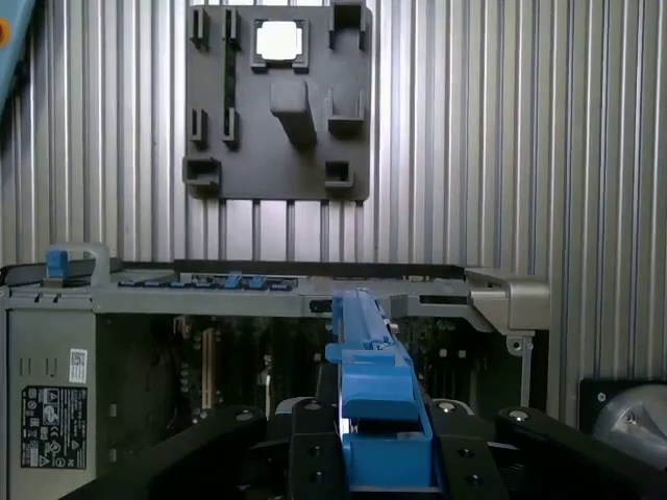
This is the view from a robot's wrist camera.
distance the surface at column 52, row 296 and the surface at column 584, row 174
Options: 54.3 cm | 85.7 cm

54.3 cm

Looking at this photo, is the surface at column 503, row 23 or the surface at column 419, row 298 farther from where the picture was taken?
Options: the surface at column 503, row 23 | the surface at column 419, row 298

the surface at column 503, row 23

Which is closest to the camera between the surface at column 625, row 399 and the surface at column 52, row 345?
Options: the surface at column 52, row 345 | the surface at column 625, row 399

the surface at column 52, row 345

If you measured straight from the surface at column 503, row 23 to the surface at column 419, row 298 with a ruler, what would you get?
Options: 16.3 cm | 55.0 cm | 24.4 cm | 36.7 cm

36.7 cm

